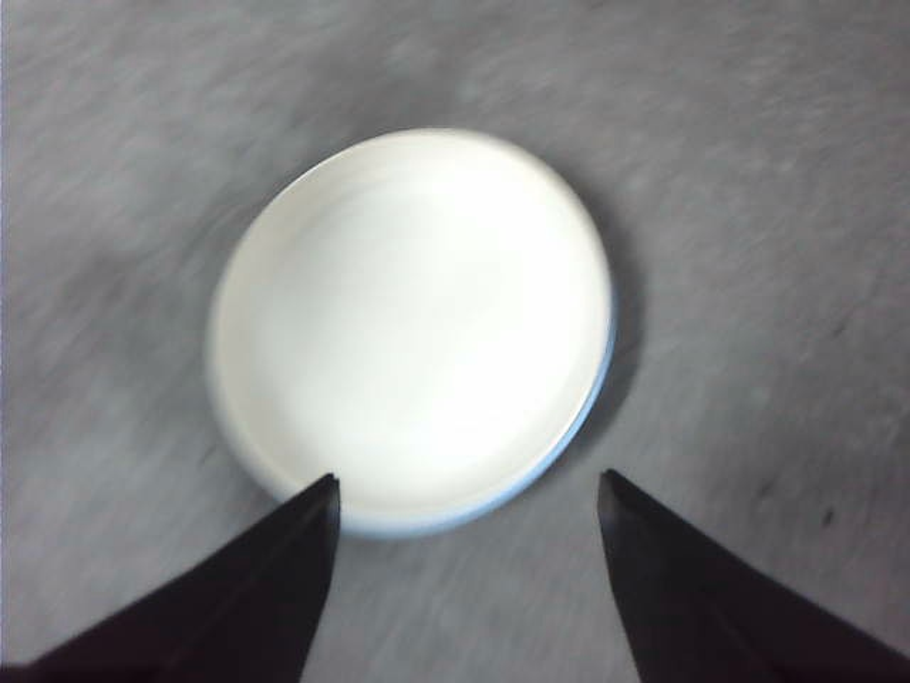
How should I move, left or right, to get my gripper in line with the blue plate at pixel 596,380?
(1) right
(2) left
(1)
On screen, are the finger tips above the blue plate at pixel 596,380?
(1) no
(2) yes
(1)
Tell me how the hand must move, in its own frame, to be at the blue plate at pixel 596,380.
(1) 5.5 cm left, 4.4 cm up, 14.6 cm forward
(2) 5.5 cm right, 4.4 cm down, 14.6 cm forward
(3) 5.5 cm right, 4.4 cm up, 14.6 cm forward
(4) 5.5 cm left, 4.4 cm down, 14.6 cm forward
(2)
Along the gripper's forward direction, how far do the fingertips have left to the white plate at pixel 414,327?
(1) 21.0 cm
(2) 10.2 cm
(1)
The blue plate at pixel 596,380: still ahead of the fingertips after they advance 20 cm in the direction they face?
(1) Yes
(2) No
(2)
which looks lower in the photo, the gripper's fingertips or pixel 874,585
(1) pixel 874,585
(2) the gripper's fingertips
(1)
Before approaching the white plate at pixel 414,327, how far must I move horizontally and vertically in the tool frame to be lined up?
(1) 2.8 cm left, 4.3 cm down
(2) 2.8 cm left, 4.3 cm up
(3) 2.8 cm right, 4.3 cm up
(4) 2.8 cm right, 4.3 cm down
(1)
